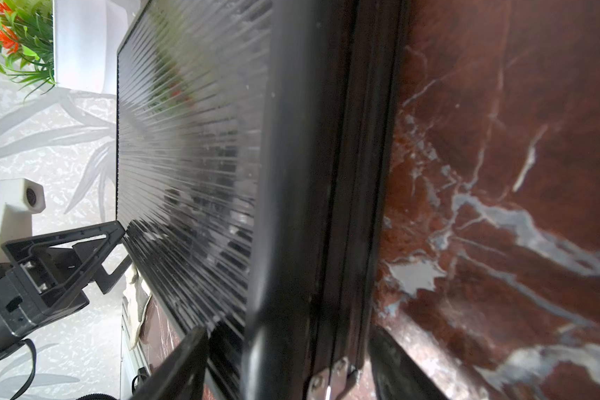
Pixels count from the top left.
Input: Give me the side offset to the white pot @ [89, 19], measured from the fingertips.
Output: 0.241 m left.
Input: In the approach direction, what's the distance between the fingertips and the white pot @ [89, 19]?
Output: 0.283 m.
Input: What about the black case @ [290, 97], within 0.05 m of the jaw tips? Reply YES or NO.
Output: NO.
